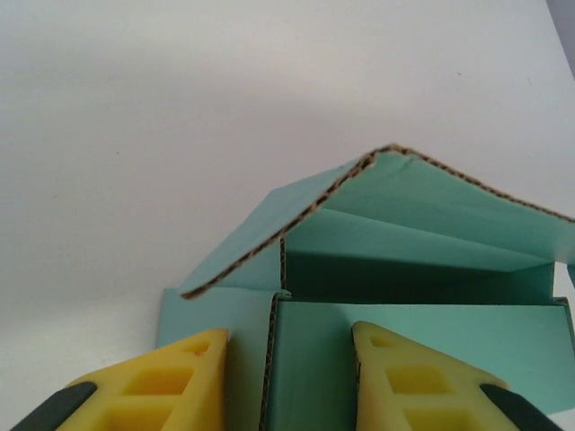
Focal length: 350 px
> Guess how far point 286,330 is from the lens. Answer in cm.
7.7 cm
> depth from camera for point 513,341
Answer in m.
0.128 m
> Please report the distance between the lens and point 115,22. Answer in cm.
18.1 cm
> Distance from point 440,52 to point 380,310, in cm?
33.9 cm
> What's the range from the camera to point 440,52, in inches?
13.6 in
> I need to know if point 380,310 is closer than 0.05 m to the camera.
no
